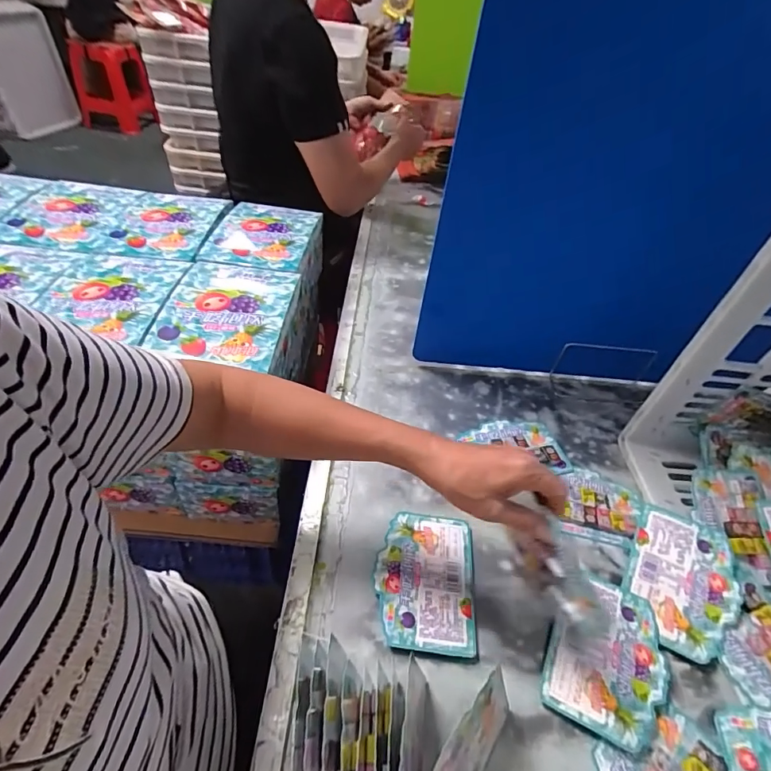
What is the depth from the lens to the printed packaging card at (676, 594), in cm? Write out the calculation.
Edges: (685, 519), (686, 659)
Physical span across the line of sight ≈ 15.3 cm
Apparent span = √((686 − 685)² + (659 − 519)²) = 140 px
Focal length ≈ 450 px
Distance = focal length × physical span / apparent span = 450 × 15.3 / 140 = 49.2 cm
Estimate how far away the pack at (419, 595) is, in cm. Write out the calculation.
Edges: (420, 514), (427, 653)
Physical span across the line of sight ≈ 15.1 cm
Apparent span = √((427 − 420)² + (653 − 514)²) = 139 px
Distance = focal length × physical span / apparent span = 450 × 15.1 / 139 = 48.9 cm
